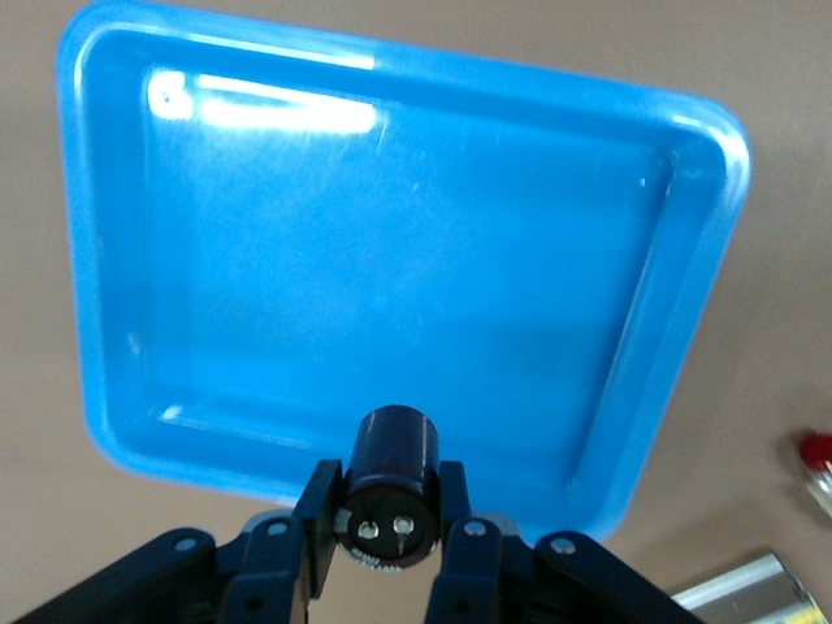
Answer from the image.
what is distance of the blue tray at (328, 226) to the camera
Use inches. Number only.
11.2
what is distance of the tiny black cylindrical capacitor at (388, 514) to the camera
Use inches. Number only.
5.3
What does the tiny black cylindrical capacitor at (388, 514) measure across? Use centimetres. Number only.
2.6
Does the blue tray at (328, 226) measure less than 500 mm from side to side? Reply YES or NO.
YES
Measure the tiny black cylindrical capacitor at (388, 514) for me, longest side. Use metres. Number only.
0.051
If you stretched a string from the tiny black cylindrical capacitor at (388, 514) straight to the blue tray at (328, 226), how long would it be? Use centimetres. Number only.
18.7
